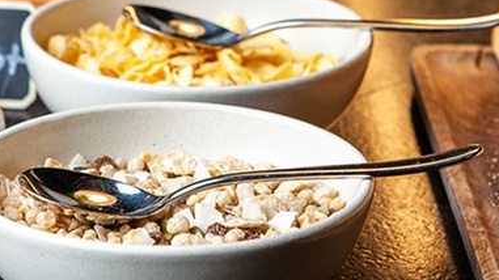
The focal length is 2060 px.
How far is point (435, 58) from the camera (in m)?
1.07
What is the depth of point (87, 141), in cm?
86.7
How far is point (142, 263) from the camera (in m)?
0.74
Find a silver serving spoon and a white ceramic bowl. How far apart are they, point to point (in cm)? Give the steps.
Silver serving spoon: at (144, 203), depth ≈ 80.2 cm
White ceramic bowl: at (161, 272), depth ≈ 74.0 cm
Gap in the image plane ≈ 2.2 cm
Depth gap = 80.2 - 74.0 = 6.2 cm
Straight-line distance = √(gap in the image plane² + depth gap²) = √(2.2² + 6.2²) = 6.6 cm
